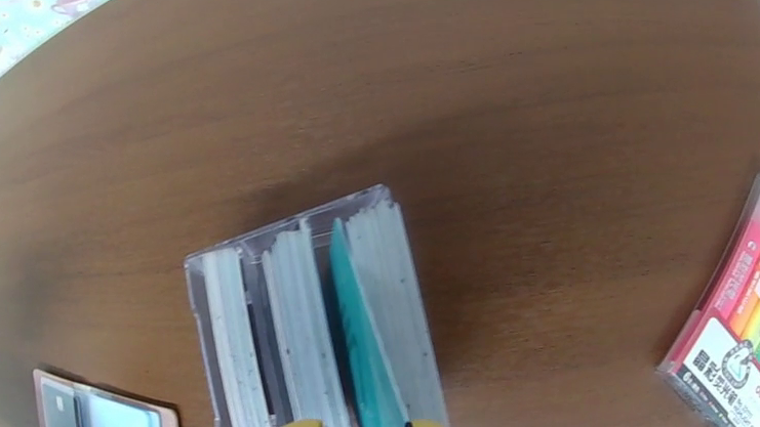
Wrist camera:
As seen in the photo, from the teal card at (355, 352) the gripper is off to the right.
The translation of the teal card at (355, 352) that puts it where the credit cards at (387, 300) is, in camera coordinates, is 1 centimetre to the right, 2 centimetres up and 1 centimetre back.
